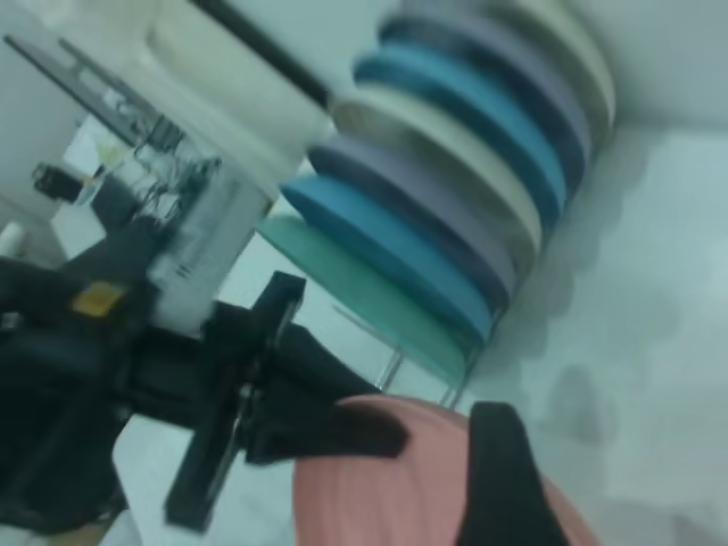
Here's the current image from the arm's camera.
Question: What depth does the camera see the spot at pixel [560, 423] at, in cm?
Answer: The camera is 48 cm from the spot at pixel [560, 423].

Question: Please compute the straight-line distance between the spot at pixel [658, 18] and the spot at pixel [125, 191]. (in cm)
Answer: approx 258 cm

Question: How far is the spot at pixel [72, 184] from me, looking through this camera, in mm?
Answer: Around 3015 mm.

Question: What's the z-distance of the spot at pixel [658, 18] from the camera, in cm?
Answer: 47 cm or so.

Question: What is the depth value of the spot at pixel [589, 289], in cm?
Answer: 52 cm.

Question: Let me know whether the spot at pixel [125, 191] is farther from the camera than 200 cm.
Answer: Yes.

